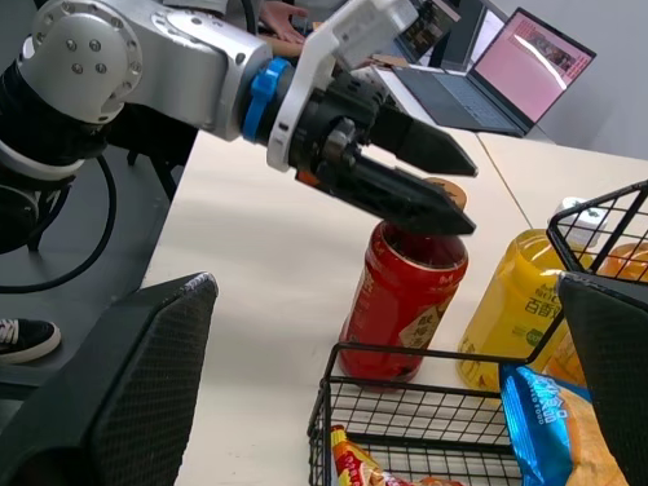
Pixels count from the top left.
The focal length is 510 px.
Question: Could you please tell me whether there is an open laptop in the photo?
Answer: Yes, there is an open laptop in the background.

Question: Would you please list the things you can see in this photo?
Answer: I can see a robot arm with a black gripper, a red container, bottles with yellow and orange contents, black wire baskets, a blue and orange packet, a red and yellow packet, a laptop, a table and part of a shoe.

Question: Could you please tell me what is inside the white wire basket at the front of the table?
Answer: The wire basket is actually black; it holds colourful packets.

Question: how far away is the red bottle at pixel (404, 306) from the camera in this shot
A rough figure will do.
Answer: Approx. 0.31m

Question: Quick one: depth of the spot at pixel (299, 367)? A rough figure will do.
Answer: Approx. 0.37m

